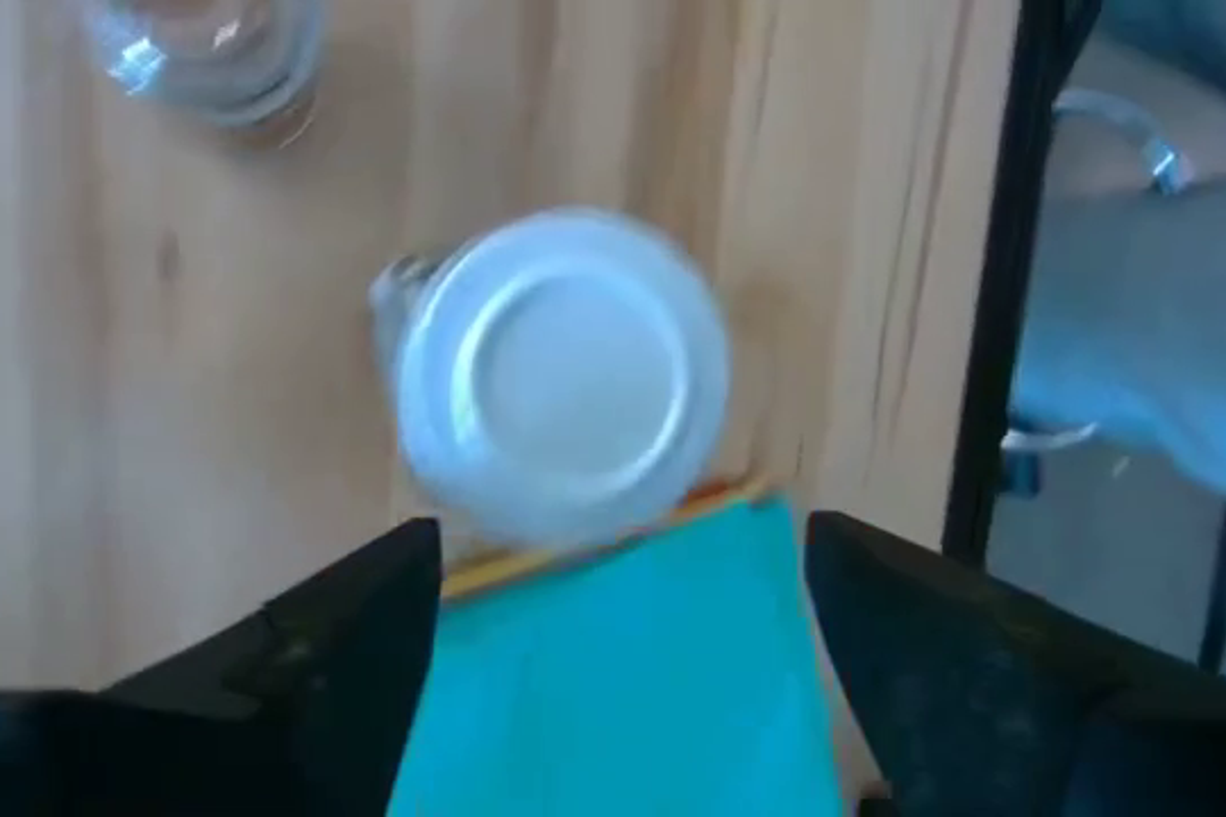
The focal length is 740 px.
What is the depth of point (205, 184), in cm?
17.6
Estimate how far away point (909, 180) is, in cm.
22.7
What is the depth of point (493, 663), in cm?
19.7
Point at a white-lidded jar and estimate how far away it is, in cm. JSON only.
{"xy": [561, 380], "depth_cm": 9.4}
